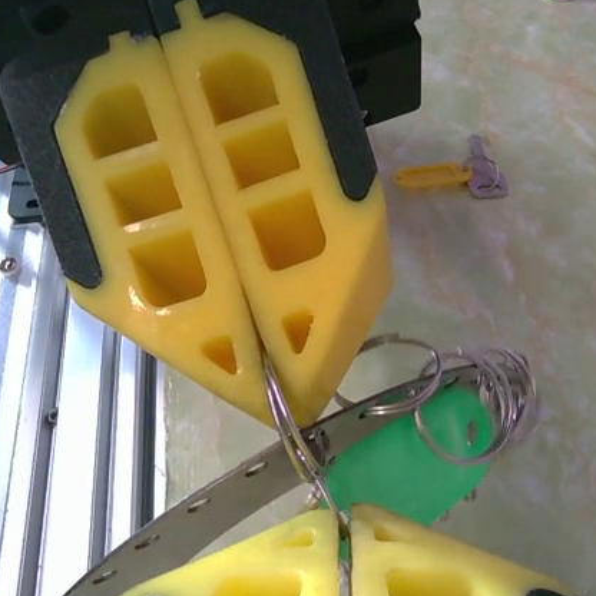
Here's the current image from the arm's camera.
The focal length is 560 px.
Query: Which side would I find the yellow key at column 433, row 176 on relative to my fingers, left or right?
Result: Right
Query: Distance from the jaw tips to the yellow key at column 433, row 176 along the approach axis? No need to be exact.
Result: Approx. 28 cm
